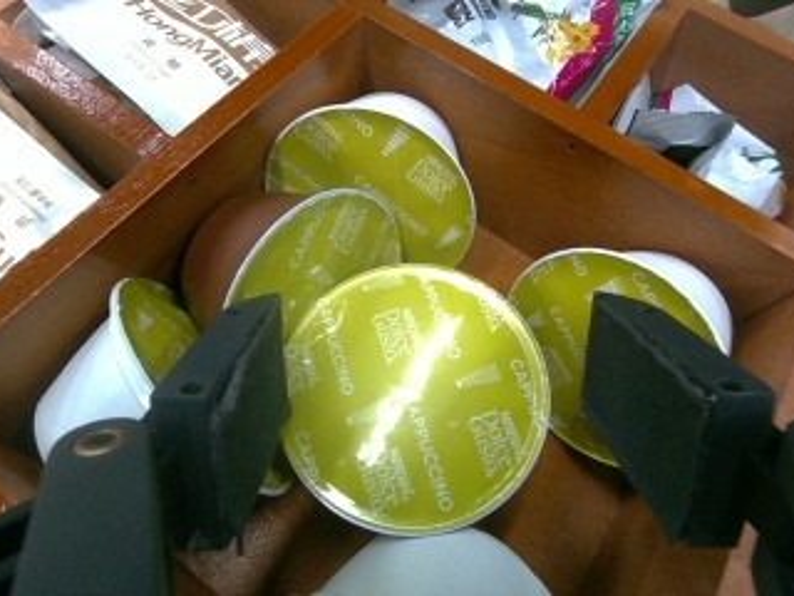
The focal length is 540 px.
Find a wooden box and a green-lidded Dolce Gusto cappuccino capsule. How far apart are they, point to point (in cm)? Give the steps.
Wooden box: pixel (576, 189), depth ≈ 13.3 cm
Green-lidded Dolce Gusto cappuccino capsule: pixel (415, 430), depth ≈ 9.9 cm
Gap in the image plane ≈ 6.6 cm
Depth gap = 13.3 - 9.9 = 3.4 cm
Total distance = sqrt(gap in the image plane^2 + depth gap^2) = sqrt(6.6^2 + 3.4^2) = 7.4 cm
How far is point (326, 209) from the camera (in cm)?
10.9
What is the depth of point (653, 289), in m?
0.107
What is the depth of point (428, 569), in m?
0.089
